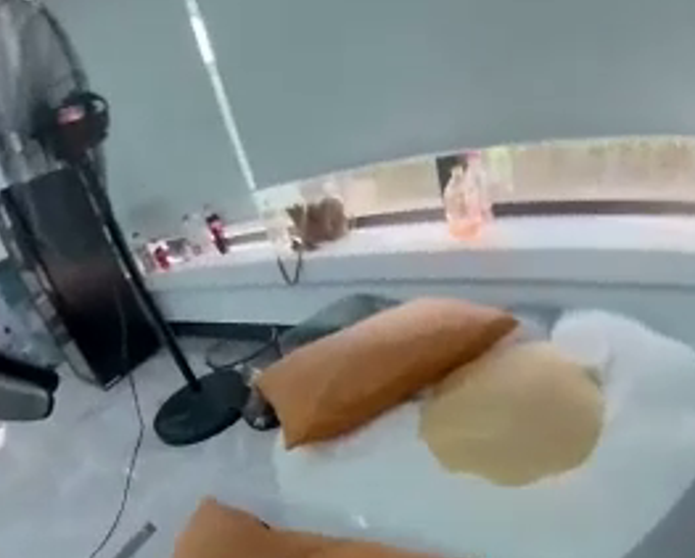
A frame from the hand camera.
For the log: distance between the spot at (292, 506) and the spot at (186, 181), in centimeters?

168.1 centimeters

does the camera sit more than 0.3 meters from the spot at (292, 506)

yes

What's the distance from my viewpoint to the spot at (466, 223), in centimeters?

116.4 centimeters

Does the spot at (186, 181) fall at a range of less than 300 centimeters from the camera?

yes

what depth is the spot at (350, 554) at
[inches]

16.3 inches

